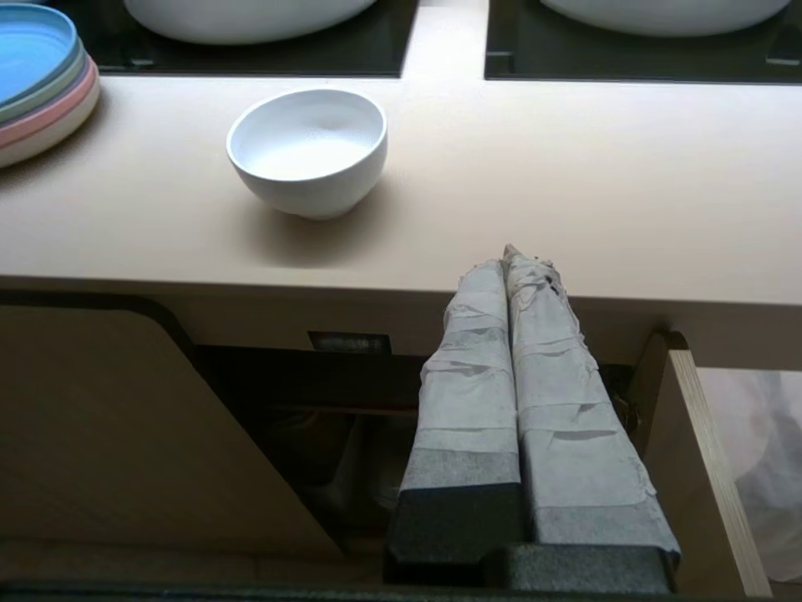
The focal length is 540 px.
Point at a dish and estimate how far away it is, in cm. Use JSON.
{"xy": [305, 140], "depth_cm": 43.9}
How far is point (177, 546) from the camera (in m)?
1.177
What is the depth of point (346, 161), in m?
0.438
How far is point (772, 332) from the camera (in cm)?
38.9
